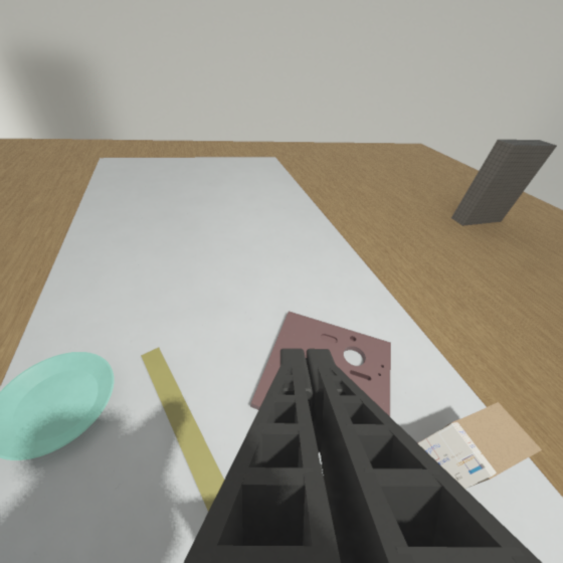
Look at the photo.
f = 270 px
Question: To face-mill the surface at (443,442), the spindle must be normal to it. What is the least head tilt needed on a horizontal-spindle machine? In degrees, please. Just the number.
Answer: 34

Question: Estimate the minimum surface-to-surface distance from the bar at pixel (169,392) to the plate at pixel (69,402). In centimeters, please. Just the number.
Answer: 4

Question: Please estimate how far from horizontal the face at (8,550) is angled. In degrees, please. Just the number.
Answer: 0

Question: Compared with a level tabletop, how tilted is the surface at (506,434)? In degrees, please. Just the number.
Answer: 0

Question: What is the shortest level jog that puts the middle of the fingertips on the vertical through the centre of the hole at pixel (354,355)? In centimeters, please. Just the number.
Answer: 22

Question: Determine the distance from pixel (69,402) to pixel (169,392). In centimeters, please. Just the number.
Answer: 12

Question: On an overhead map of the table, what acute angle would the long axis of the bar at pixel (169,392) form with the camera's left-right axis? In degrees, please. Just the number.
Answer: 53

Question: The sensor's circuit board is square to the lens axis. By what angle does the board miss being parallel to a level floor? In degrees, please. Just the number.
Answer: 48

